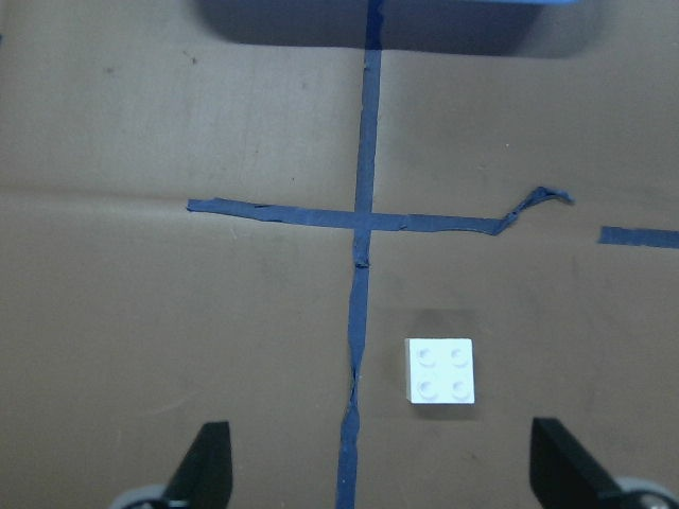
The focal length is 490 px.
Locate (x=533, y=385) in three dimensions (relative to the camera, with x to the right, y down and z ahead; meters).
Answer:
(0.102, 0.073, 0.267)

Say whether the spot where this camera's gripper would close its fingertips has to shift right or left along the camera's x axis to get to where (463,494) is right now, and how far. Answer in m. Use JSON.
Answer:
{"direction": "right", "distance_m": 0.051}

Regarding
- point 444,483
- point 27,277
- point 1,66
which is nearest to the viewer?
point 444,483

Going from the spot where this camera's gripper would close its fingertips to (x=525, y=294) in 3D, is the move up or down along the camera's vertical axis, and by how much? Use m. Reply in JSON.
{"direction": "up", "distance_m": 0.036}

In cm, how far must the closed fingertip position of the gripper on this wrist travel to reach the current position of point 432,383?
9.6

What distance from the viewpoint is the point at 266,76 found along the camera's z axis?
0.995 feet

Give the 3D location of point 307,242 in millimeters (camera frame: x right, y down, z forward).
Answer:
(-22, -5, 284)

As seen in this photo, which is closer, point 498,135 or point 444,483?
point 444,483

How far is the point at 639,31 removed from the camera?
0.303 m

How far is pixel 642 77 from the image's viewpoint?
29.7 centimetres

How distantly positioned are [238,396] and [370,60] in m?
0.214

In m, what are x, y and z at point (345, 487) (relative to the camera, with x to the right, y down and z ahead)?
(0.000, 0.125, 0.260)

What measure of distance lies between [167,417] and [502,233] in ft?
0.702

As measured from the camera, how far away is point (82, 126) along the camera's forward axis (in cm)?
30.1

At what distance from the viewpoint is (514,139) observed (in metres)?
0.293

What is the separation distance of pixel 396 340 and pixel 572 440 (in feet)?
0.485

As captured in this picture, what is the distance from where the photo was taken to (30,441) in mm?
268

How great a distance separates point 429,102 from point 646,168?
13.3 centimetres

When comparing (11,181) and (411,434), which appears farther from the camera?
(11,181)

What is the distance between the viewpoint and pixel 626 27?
0.304 metres

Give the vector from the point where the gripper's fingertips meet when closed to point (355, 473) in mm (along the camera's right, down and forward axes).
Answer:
(-5, 58, 101)

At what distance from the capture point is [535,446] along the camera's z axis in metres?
0.144

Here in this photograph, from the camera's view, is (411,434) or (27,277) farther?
(27,277)

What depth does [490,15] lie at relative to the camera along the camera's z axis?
306mm

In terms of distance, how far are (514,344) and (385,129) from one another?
145mm

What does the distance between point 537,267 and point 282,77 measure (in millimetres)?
190

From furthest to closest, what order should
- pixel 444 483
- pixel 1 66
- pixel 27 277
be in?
pixel 1 66 > pixel 27 277 > pixel 444 483
